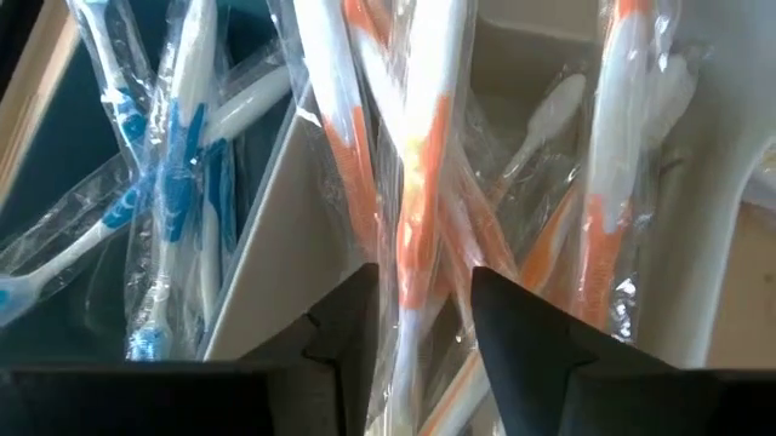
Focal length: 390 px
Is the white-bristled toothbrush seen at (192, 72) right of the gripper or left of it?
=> The white-bristled toothbrush seen at (192, 72)? left.
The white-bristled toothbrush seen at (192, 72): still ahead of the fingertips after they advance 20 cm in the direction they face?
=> no
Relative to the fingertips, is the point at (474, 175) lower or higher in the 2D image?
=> The point at (474, 175) is higher in the 2D image.
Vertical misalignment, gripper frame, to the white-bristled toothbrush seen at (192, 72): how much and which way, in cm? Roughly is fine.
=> It's 6 cm up.
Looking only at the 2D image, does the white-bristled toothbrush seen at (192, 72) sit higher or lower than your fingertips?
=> The white-bristled toothbrush seen at (192, 72) is higher in the 2D image.
